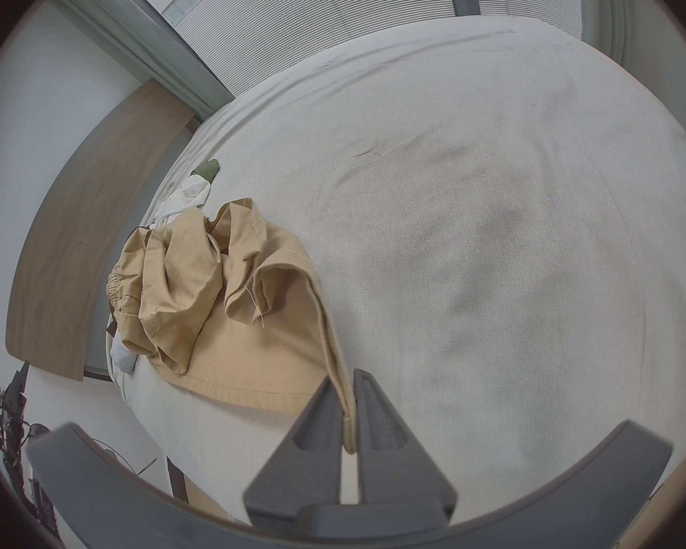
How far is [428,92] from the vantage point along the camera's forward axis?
21.2 cm

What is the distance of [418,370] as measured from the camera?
12.4cm

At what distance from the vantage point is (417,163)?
17.8 cm

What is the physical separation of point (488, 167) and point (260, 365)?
263mm

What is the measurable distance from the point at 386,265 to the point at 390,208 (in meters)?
0.055

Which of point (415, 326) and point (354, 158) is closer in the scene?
point (415, 326)

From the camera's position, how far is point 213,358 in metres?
0.178

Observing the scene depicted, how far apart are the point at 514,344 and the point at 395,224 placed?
129mm

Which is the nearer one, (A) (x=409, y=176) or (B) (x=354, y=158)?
(A) (x=409, y=176)

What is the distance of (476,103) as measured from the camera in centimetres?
17.2

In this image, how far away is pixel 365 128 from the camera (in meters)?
0.231

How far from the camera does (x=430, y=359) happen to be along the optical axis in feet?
0.404

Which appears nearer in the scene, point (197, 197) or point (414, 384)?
point (414, 384)

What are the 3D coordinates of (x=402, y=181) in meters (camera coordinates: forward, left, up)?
(0.178, -0.057, 0.089)

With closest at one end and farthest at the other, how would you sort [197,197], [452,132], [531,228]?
[531,228] → [452,132] → [197,197]

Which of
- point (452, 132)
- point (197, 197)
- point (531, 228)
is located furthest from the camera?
point (197, 197)

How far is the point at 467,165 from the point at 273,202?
0.233 m

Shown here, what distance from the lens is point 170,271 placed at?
6.81 inches

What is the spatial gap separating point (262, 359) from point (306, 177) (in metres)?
0.214

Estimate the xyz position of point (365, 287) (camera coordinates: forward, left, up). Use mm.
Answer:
(162, -18, -10)

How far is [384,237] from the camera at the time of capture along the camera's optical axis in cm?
16.8

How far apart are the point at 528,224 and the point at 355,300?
0.493 feet

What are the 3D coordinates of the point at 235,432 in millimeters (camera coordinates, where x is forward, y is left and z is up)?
(165, 114, -167)
